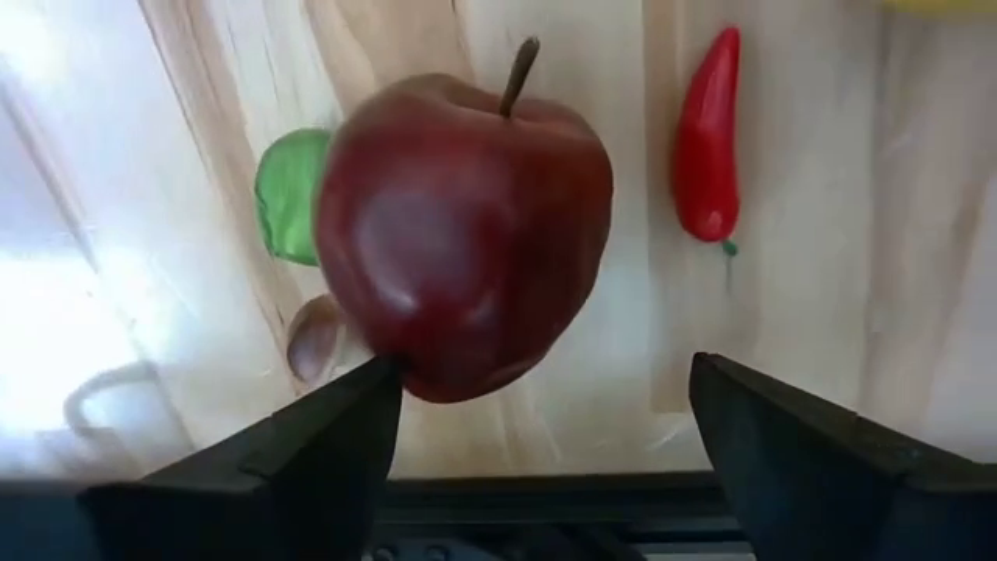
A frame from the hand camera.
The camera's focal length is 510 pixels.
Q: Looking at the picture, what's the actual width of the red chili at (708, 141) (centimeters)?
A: Somewhere near 1.5 cm.
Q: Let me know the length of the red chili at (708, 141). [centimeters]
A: 4.8 cm end to end.
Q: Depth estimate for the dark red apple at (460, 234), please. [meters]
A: It's roughly 0.090 m from the lens.
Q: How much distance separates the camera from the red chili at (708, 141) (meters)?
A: Roughly 0.126 m from the viewpoint.
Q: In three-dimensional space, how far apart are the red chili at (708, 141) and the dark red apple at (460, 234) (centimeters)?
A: My estimate is 7.4 cm.
